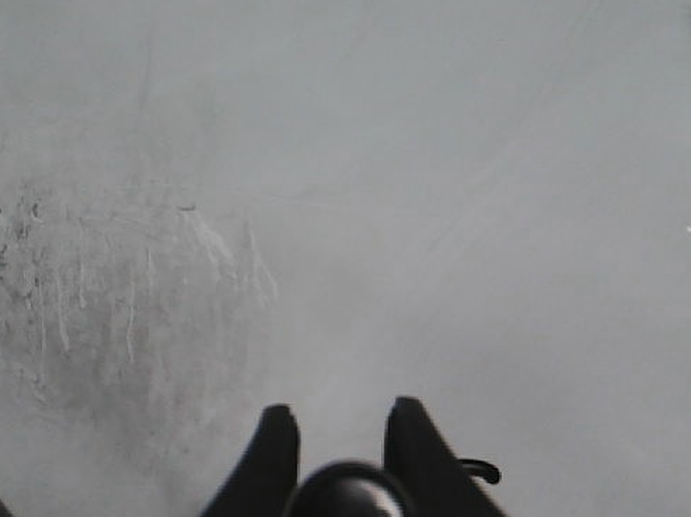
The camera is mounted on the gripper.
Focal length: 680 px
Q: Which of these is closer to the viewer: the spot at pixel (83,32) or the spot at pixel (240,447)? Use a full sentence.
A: Between the spot at pixel (240,447) and the spot at pixel (83,32), the nearer to the camera turns out to be the spot at pixel (240,447).
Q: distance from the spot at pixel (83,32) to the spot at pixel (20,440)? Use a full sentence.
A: The distance of the spot at pixel (83,32) from the spot at pixel (20,440) is about 0.163 m.
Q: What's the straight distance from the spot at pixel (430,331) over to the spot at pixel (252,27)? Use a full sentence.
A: Taking depth into account, the spot at pixel (430,331) and the spot at pixel (252,27) are 0.134 m apart.
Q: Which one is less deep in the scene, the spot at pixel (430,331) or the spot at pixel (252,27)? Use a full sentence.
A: Comparing how far the spot at pixel (430,331) and the spot at pixel (252,27) are from the camera, the nearer is the spot at pixel (430,331).
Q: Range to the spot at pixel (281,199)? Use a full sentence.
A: Seen from the camera, the spot at pixel (281,199) lies at a depth of 0.235 m.
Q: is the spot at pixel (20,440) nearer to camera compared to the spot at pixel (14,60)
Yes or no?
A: yes
